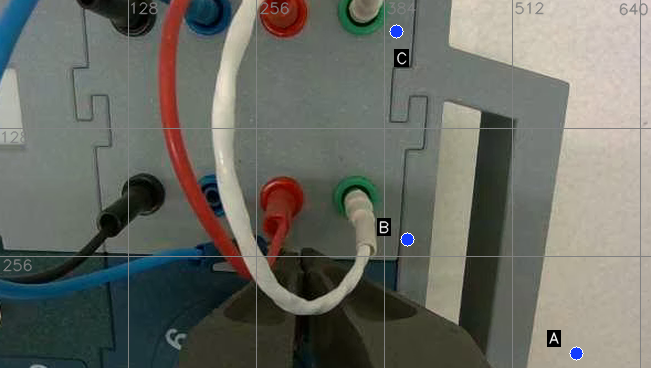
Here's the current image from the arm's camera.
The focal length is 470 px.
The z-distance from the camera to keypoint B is 15.6cm.
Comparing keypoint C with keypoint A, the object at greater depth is keypoint A.
